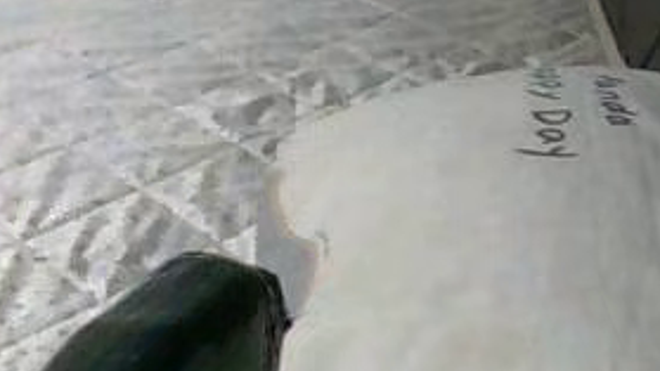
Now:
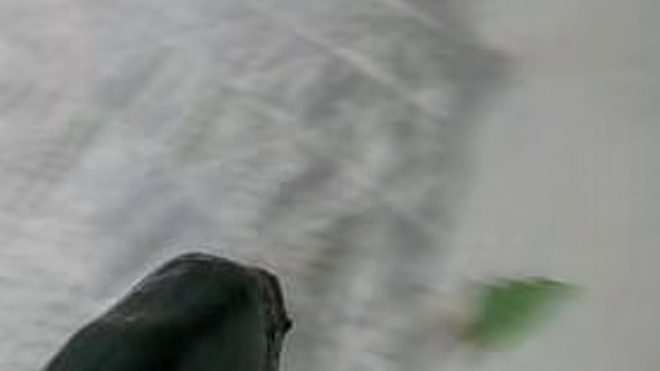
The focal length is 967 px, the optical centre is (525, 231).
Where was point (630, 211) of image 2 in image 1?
out of view
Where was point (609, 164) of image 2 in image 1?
out of view
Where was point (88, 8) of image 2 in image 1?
out of view
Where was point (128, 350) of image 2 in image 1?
on the gripper
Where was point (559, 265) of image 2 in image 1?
out of view
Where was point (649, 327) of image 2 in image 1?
out of view
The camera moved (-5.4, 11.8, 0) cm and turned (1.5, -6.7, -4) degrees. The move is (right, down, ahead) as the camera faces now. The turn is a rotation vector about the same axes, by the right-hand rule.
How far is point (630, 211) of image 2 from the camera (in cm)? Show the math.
In image 1: out of view, so can't triangulate
Depth by eye: about 38.2 cm
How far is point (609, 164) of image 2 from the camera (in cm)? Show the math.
In image 1: out of view, so can't triangulate
Depth by eye: about 41.1 cm
